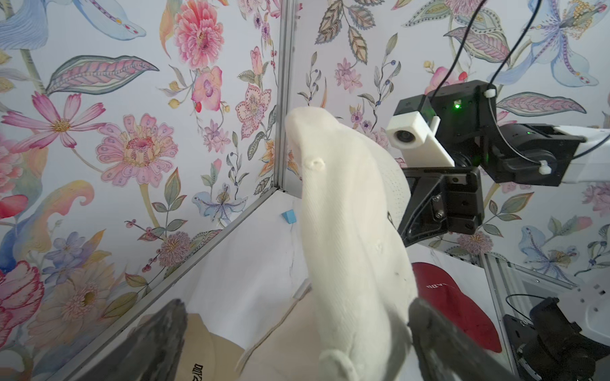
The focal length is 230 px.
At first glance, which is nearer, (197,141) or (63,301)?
(63,301)

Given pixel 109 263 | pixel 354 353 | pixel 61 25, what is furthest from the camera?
pixel 109 263

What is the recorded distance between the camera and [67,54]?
296 millimetres

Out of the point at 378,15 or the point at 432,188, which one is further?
the point at 378,15

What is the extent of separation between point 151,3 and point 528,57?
78.1 cm

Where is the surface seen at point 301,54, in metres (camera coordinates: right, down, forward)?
(-0.014, -0.413, 0.722)

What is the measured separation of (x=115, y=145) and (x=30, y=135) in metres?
0.103

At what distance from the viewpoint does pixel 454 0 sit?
20.85 inches

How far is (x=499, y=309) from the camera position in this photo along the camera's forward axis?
1.919ft

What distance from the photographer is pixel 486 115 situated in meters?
0.272

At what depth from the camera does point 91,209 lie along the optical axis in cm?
37.6

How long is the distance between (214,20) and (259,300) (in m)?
0.593

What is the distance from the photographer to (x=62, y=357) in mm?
390

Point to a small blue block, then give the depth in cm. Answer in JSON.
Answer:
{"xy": [288, 216], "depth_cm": 74.7}

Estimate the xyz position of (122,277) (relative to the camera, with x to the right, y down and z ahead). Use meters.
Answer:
(-0.373, 0.166, 0.457)

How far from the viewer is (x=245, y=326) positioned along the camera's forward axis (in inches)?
18.54

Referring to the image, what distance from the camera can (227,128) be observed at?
0.621 metres

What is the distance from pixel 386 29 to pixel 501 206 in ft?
1.869
